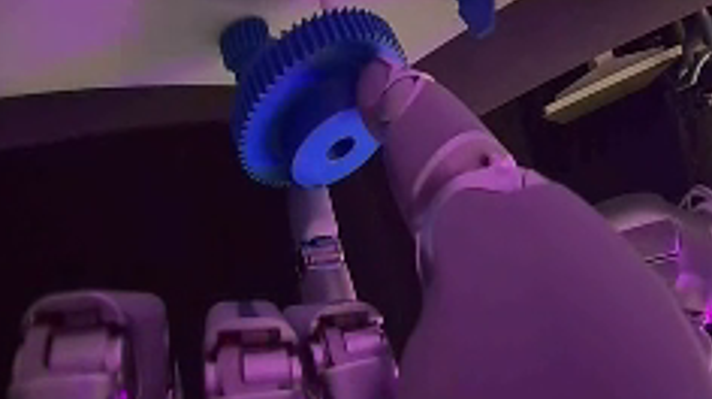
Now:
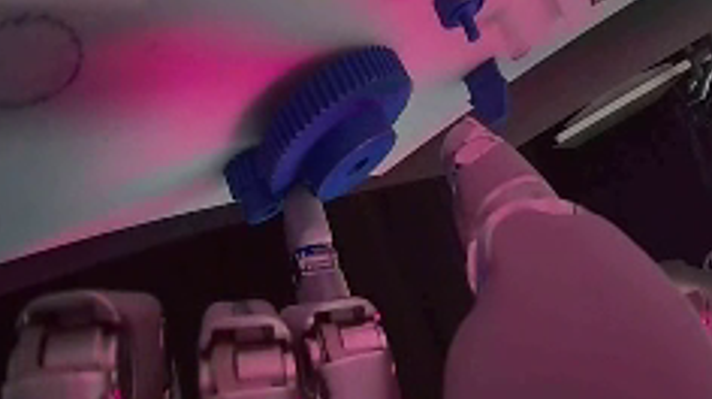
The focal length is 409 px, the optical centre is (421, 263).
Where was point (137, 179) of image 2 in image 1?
[138, 26]
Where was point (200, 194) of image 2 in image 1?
[194, 64]
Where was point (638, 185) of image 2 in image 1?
[623, 167]
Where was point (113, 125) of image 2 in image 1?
out of view
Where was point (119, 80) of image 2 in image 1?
out of view
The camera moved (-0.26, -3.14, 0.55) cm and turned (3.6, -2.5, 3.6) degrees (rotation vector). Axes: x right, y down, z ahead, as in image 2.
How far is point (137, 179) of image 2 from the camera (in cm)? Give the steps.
Match in image 1: (138, 26)
Lens distortion: too large to triangulate
Depth ~ 11.9 cm
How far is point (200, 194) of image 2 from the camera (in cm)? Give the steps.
Match in image 1: (194, 64)
Lens distortion: too large to triangulate
Depth ~ 16.3 cm
